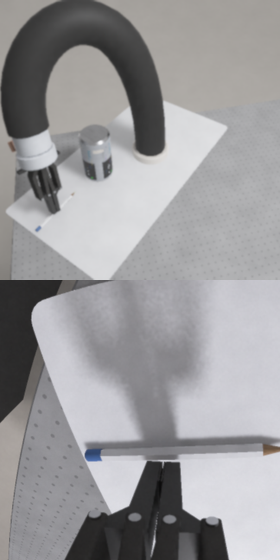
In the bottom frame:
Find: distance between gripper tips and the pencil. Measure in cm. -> about 1.7 centimetres
